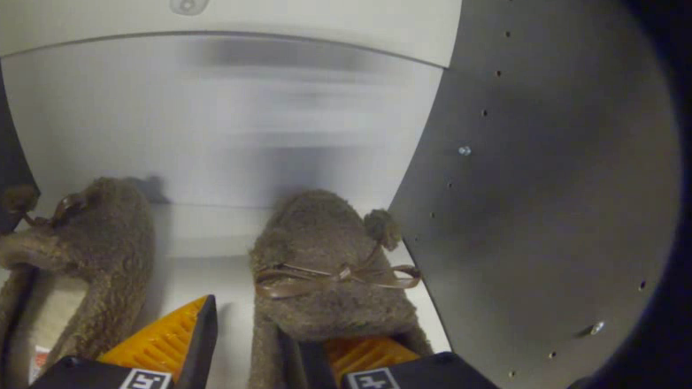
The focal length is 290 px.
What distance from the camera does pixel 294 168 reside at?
22.0 centimetres

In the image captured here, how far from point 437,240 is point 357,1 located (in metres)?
0.190

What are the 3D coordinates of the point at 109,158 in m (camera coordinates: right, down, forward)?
(-0.179, -0.032, 0.167)

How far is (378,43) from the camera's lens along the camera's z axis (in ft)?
0.553

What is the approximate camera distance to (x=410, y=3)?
15.2cm

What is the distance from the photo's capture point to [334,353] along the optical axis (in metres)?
0.090

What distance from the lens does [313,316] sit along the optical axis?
3.91 inches

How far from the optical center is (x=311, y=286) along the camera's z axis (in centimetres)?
11.0

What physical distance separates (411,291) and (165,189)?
21.3 centimetres

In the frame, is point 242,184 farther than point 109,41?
Yes

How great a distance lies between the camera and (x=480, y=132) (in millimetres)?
164

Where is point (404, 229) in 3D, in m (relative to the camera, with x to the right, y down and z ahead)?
(0.051, 0.034, 0.244)

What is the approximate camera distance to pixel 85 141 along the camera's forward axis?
150mm

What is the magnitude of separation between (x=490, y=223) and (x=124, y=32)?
0.847 ft

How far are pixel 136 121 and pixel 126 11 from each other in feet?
0.302

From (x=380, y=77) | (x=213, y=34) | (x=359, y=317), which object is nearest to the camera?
(x=359, y=317)

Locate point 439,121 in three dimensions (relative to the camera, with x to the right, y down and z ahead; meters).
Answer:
(0.073, -0.060, 0.205)

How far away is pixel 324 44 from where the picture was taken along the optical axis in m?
0.161

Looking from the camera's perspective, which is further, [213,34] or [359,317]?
[213,34]

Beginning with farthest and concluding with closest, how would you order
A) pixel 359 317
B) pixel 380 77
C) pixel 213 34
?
pixel 380 77 > pixel 213 34 > pixel 359 317

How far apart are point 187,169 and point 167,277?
0.312ft

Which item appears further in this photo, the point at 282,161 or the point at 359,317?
the point at 282,161

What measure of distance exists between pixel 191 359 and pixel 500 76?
0.705 ft
